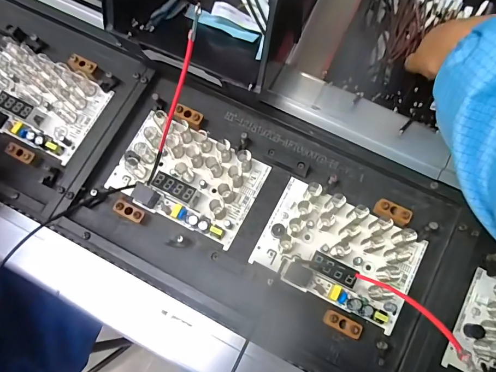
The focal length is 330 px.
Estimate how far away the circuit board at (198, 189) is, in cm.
31.1
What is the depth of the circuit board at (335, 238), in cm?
29.2
